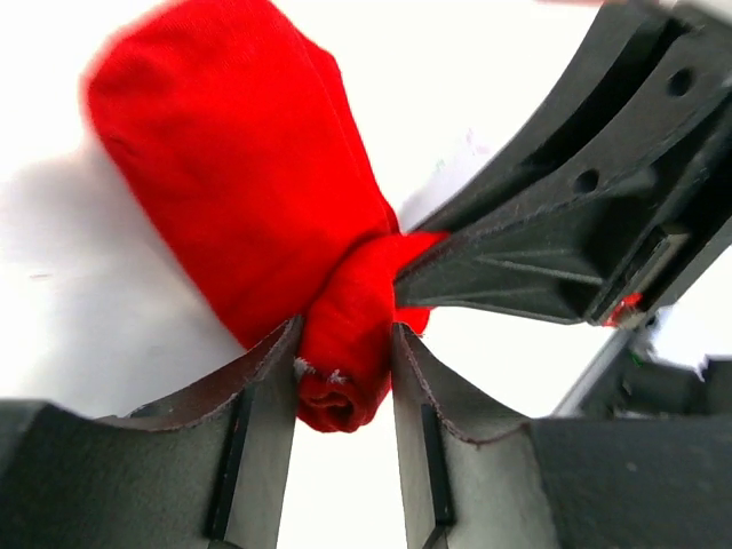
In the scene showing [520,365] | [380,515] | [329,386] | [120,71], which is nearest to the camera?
[120,71]

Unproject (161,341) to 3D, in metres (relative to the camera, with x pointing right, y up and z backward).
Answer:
(-0.061, -0.019, -0.135)

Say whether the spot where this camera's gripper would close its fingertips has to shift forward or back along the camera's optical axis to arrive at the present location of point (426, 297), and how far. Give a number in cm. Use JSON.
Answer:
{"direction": "forward", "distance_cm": 2.7}

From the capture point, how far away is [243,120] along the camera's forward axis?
0.424 ft

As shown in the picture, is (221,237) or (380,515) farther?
(380,515)

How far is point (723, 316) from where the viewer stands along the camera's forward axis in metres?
0.641

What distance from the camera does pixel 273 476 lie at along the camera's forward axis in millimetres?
106

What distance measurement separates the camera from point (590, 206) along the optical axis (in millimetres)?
150

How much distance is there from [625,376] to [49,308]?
1.627 ft

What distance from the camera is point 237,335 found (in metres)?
0.149

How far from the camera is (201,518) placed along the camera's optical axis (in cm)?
6.6

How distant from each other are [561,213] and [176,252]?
0.397 feet

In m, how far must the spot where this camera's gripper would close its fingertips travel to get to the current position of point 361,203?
0.047

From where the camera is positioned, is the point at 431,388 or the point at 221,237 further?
the point at 221,237

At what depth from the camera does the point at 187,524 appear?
2.46 inches

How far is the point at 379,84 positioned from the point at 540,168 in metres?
0.078

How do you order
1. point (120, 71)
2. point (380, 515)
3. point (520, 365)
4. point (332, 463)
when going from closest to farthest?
point (120, 71) < point (332, 463) < point (380, 515) < point (520, 365)

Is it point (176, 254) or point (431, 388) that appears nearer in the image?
point (431, 388)

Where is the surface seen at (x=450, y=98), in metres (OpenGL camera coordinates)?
(0.044, 0.091, -0.226)

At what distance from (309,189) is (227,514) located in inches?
3.95

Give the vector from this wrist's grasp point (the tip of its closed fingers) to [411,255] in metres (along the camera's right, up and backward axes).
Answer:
(0.024, 0.026, -0.022)

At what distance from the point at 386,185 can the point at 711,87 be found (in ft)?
0.384

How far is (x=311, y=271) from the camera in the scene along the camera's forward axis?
151mm

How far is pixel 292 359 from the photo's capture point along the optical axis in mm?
126

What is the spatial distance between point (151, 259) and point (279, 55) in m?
0.071

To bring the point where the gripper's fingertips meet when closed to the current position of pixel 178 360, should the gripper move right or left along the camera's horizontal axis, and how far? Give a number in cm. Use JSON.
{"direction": "left", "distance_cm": 5.2}

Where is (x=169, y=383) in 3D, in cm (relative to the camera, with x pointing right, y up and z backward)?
(-6.0, -3.3, -13.8)
